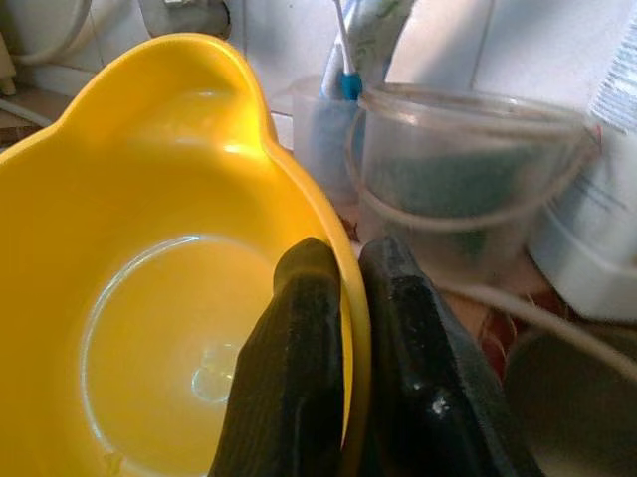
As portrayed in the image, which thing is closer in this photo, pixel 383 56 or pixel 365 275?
pixel 365 275

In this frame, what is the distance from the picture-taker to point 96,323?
14.0 cm

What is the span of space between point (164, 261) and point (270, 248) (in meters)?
0.042

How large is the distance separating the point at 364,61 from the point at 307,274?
203 mm

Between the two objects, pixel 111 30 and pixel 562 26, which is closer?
pixel 562 26

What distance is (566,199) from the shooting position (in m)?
0.218

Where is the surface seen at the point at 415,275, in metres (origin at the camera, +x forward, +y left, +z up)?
(0.072, -0.018, -0.008)

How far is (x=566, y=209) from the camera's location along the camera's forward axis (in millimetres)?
218

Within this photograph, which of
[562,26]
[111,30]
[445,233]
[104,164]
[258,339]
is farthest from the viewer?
[111,30]

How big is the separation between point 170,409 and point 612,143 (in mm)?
226

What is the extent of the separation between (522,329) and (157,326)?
0.190m

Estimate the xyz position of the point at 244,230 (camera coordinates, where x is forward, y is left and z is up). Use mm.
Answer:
(139, 25, 1)

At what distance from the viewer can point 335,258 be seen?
0.077m

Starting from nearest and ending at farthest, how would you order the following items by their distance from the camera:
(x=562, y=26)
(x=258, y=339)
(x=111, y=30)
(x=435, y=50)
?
(x=258, y=339)
(x=562, y=26)
(x=435, y=50)
(x=111, y=30)

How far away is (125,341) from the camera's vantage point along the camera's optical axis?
13.9 cm

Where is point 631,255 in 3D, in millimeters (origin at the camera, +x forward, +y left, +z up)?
(192, -152, -11)

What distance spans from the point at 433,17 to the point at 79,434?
0.295 m

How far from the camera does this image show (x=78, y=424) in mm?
131

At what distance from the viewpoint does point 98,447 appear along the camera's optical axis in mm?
129

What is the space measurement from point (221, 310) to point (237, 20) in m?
0.288

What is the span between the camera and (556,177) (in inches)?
7.90

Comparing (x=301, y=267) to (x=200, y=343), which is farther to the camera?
(x=200, y=343)

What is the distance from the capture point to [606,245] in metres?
0.199
